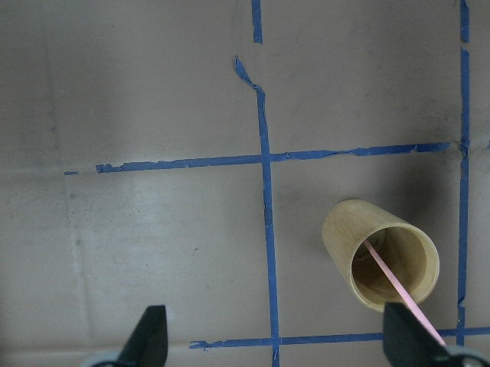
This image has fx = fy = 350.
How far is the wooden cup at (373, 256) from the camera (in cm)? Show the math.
Physical size ≈ 13.5 cm
Opposite edges: (322, 228), (432, 289)
Size in the image = sqrt((432 - 322)^2 + (289 - 228)^2) = 126 px
Depth = focal length * physical size / size in the image = 350 * 13.5 / 126 = 37.5 cm
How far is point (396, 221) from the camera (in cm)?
31.9
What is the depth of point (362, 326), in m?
0.452
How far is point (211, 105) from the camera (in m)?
0.422
